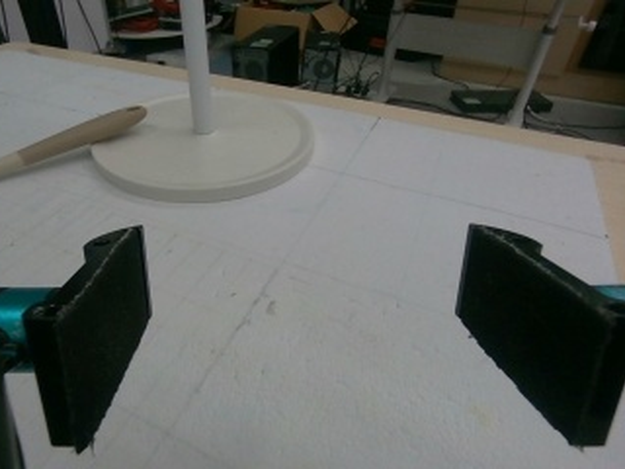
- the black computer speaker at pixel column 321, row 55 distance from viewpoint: 173.9 centimeters.
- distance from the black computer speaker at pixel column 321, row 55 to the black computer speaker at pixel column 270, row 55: 21.3 centimeters.
